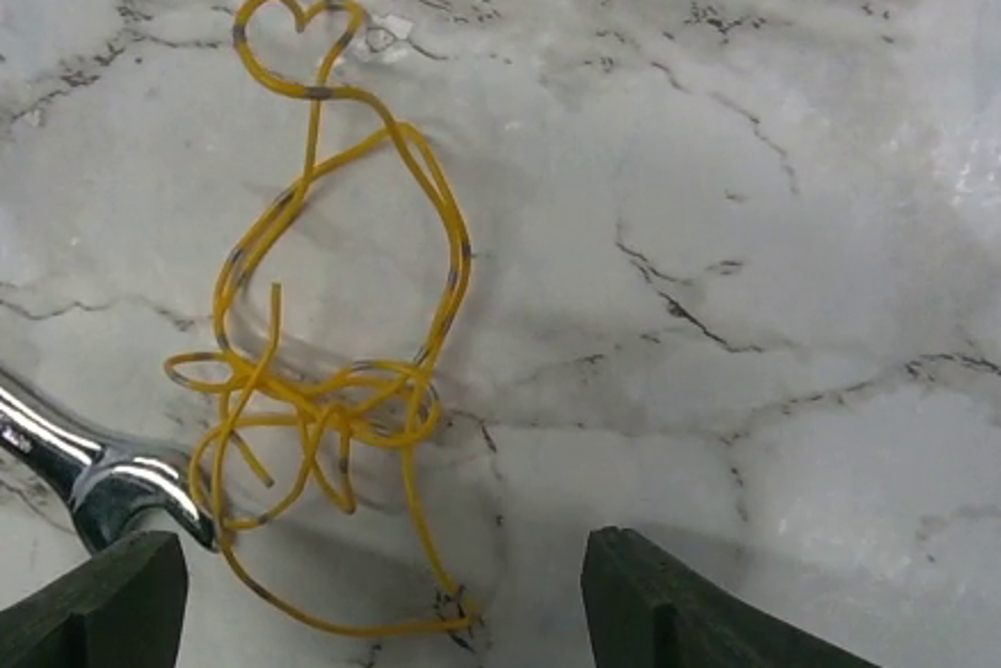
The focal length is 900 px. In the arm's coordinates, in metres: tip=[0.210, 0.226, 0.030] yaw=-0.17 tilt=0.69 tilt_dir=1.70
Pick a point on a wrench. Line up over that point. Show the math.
Wrench: at (110, 479)
Where the gripper would land: (407, 521)
Gap right in the picture ≈ -0.058 m
Gap up in the picture ≈ 0.006 m
Picture right, in the arm's axes = (cos(yaw), sin(yaw)) = (cos(-0.17), sin(-0.17)) = (0.986, -0.169)
Picture up, in the arm's axes = (-sin(yaw), cos(yaw)) = (0.169, 0.986)
Move = gap right × picture right + gap up × picture up = -0.058 × (0.986, -0.169) + 0.006 × (0.169, 0.986) = (-0.056, 0.016) m
Goal = tip + move = (0.210, 0.226) + (-0.056, 0.016) = (0.154, 0.242) m
Length of the move = √((-0.056)² + 0.016²) = 0.058 m
Lined up before the move (within 0.02 m)? 0.058 ≥ 0.02, so no
